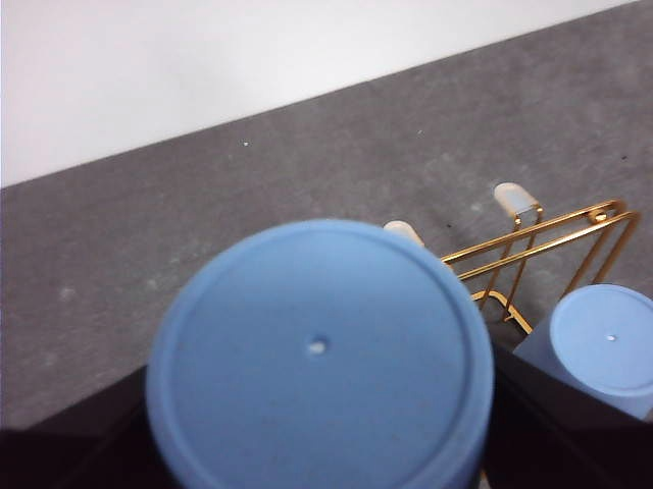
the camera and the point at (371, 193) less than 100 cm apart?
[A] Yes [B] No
[A]
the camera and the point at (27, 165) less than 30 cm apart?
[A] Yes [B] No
[B]
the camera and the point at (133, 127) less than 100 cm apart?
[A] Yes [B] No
[A]
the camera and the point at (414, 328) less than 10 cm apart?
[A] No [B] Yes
[B]
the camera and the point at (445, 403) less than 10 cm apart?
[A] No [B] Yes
[B]
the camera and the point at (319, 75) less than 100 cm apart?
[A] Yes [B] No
[A]
